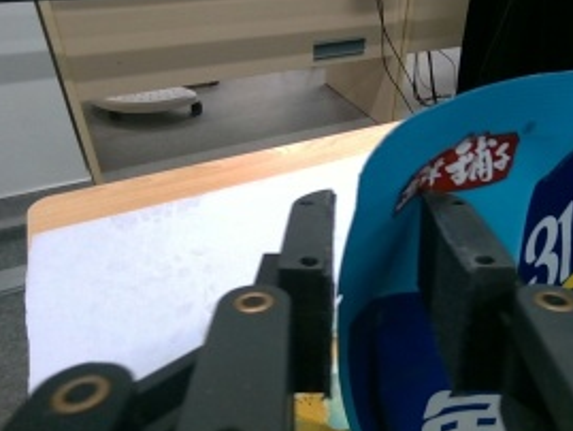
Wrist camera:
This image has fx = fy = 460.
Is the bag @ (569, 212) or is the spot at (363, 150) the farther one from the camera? The spot at (363, 150).
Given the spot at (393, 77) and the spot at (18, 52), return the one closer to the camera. The spot at (18, 52).
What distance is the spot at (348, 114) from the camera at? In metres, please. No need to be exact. 2.0 m.
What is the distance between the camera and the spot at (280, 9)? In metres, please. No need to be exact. 1.5 m.
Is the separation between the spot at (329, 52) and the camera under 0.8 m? Nope.
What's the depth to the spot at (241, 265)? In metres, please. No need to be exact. 0.4 m.
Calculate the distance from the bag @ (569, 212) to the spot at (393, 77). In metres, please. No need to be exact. 1.8 m.
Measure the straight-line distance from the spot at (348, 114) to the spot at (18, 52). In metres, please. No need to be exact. 1.3 m.
